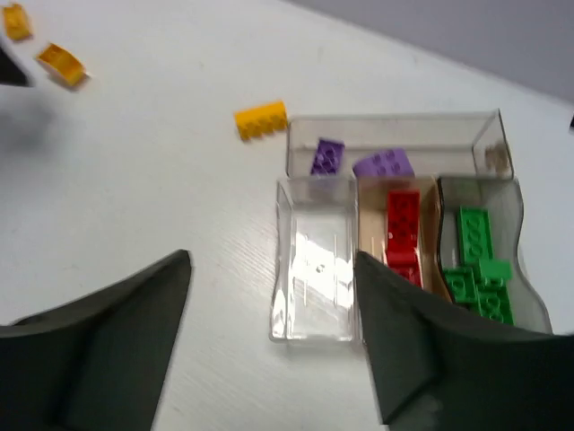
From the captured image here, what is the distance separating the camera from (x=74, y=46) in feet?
1.787

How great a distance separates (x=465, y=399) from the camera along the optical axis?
62 millimetres

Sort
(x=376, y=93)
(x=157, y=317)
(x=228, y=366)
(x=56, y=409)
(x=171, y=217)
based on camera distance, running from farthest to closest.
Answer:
(x=376, y=93) > (x=171, y=217) > (x=228, y=366) > (x=157, y=317) > (x=56, y=409)

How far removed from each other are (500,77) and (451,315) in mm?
500

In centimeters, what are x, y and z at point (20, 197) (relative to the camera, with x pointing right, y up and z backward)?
(-34.6, 2.9, -45.0)

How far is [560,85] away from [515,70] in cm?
5.4

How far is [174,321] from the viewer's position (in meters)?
0.129

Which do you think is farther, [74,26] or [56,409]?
[74,26]

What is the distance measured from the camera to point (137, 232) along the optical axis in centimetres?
42.0

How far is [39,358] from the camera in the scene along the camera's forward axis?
0.059m

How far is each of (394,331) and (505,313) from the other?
304 mm

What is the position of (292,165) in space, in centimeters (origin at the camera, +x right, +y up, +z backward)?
(0.7, 6.8, -43.7)

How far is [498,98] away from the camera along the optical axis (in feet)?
1.485

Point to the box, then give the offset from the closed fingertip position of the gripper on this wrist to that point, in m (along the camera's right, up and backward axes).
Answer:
(394, 120), offset (0.124, 0.127, -0.237)

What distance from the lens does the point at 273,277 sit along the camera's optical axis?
0.390 metres

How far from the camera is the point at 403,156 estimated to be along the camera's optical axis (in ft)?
1.270

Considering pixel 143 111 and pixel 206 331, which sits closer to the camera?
pixel 206 331

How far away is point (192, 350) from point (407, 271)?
0.237 metres
